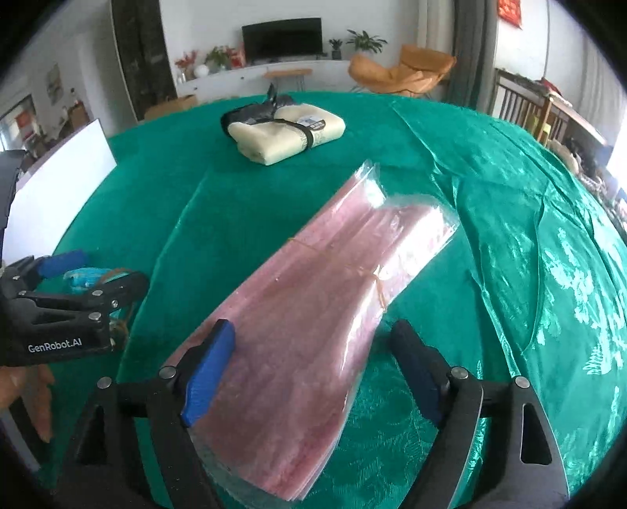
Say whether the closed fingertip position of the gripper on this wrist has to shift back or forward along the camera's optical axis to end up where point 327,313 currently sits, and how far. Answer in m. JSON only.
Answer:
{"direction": "back", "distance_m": 0.023}

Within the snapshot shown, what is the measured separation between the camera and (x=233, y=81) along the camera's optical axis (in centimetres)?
209.8

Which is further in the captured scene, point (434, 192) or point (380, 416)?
point (434, 192)

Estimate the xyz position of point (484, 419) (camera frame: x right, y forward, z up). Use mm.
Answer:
(91, 81, -83)

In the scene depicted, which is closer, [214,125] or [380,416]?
[380,416]

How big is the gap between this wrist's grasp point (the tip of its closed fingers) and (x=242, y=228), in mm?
91

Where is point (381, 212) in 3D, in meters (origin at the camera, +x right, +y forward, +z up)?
(0.042, 0.138, 0.029)

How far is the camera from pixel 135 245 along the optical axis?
0.172 m

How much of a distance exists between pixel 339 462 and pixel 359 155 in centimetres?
25.8

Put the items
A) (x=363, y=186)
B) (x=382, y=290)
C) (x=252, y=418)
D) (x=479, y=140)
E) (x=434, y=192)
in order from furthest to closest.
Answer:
(x=479, y=140) → (x=434, y=192) → (x=363, y=186) → (x=382, y=290) → (x=252, y=418)

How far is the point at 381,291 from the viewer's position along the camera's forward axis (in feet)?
0.365

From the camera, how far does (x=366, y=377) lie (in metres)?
0.106

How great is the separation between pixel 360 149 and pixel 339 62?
2.591 metres

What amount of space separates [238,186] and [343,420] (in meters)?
0.200

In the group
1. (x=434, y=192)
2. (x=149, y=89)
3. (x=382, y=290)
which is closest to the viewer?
(x=382, y=290)

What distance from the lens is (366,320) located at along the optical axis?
10.5 centimetres

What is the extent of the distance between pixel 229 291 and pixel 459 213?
0.189m

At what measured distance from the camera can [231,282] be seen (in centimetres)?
14.5

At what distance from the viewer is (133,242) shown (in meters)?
0.175

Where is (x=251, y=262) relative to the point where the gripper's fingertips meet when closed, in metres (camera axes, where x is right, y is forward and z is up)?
(-0.039, 0.024, 0.035)

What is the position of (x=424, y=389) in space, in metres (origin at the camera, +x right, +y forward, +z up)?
(0.041, 0.071, -0.046)

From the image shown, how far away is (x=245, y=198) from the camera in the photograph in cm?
19.7

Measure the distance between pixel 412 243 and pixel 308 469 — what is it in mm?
121

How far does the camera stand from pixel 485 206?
0.181 m

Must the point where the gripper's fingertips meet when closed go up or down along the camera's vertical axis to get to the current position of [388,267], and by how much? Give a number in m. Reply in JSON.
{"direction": "up", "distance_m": 0.033}

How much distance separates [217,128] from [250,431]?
390 millimetres

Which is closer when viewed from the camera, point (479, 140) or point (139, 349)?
point (139, 349)
